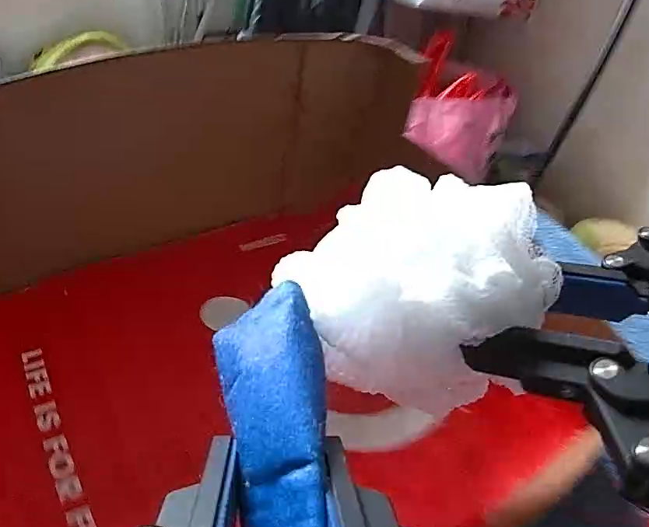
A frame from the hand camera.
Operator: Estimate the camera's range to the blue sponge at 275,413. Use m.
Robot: 0.110
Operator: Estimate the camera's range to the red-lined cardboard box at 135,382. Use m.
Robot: 0.233
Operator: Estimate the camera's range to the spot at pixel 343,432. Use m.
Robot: 0.234
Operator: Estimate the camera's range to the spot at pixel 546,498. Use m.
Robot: 0.180
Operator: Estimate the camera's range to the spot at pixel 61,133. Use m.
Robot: 0.223
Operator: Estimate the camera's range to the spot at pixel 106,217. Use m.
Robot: 0.275
